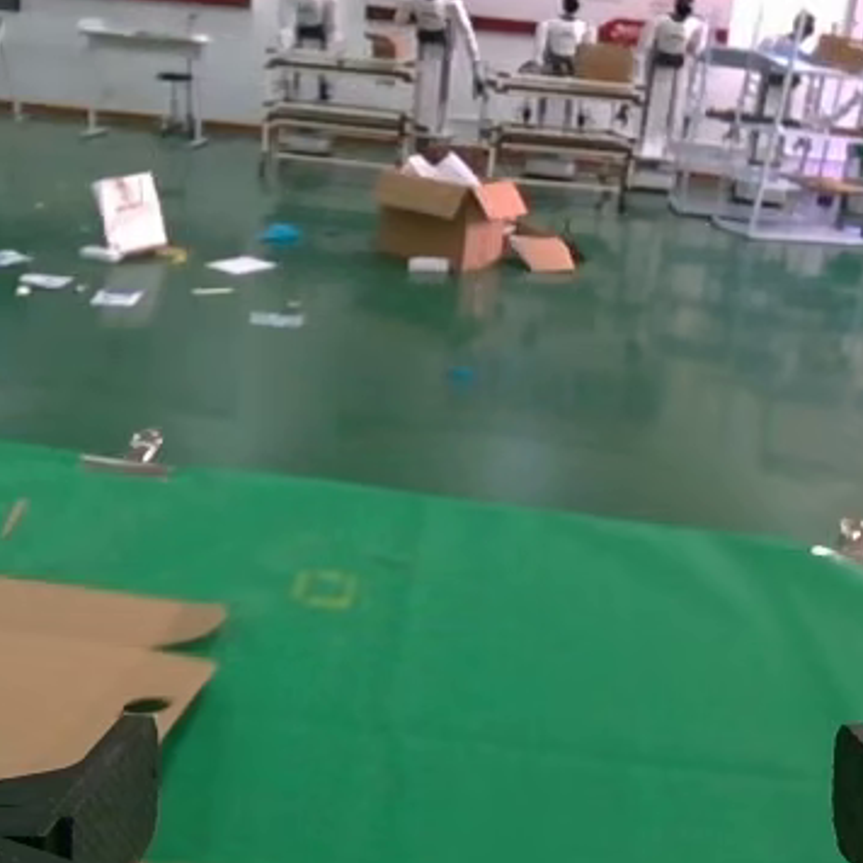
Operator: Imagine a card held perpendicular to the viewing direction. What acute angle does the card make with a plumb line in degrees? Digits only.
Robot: 24
